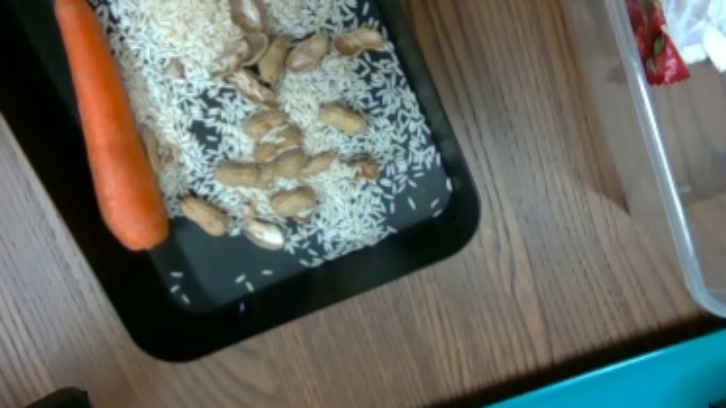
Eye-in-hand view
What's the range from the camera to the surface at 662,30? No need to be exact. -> 0.27 m
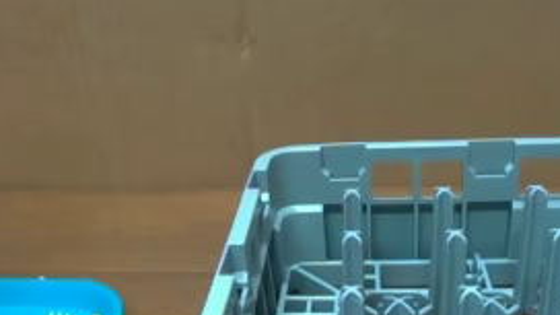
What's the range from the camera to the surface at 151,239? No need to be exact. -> 0.56 m
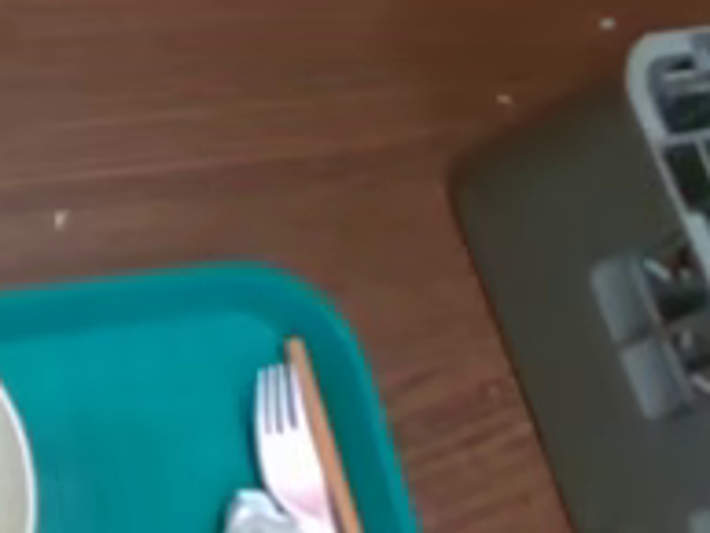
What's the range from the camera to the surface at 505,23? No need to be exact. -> 0.58 m
